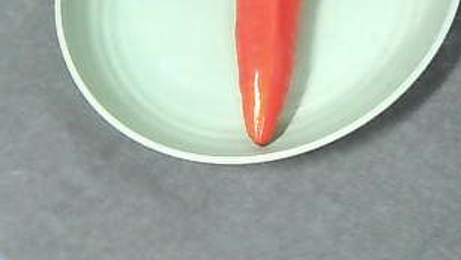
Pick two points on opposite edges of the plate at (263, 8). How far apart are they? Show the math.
True size ≈ 19.6 cm
Opposite edges: (56, 8), (455, 8)
Size in the image = 455 − 56 = 399 px
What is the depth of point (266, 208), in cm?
32.9
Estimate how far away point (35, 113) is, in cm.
37.5
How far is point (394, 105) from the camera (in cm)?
32.4
